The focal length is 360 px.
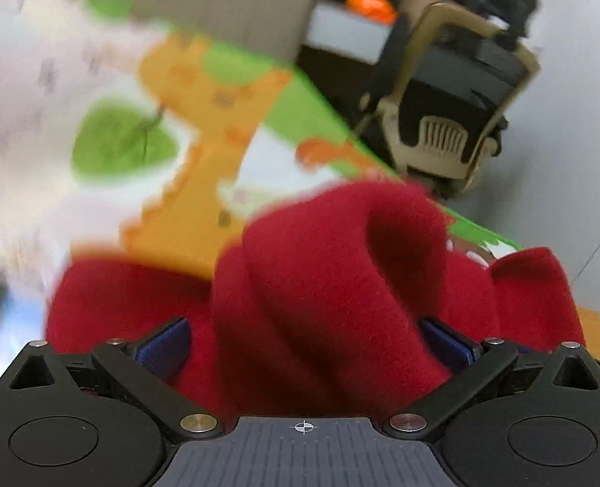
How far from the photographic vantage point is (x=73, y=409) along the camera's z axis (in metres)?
0.058

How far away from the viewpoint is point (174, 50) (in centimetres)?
49.3

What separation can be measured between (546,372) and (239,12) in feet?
4.206

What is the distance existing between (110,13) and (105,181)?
12.55 inches

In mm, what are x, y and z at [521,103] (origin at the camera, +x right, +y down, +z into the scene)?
(922, -579, 1190)

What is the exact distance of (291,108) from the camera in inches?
24.07

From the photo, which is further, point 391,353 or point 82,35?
point 82,35

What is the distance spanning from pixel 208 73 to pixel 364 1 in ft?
3.434

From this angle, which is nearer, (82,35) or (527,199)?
(82,35)

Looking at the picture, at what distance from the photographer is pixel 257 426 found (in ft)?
0.203

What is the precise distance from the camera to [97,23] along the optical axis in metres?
0.382

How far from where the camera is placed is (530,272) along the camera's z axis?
214 millimetres

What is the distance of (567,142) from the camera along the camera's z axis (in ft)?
2.975

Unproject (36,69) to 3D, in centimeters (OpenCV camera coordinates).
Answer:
(-29.6, -19.2, 28.1)

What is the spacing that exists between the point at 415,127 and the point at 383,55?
0.267 m

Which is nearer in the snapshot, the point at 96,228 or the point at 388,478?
the point at 388,478

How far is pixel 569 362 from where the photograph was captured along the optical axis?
0.075m
